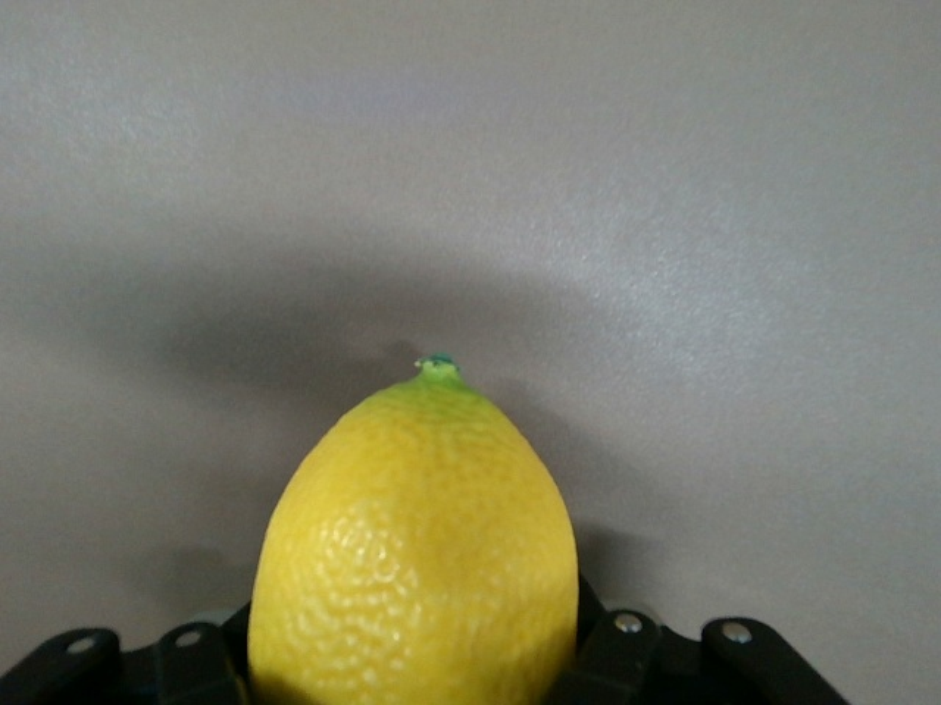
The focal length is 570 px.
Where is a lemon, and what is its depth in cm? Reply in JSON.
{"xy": [416, 580], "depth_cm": 8.8}
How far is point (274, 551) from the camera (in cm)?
10.1
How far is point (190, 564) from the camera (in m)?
0.15
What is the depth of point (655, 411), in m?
0.15
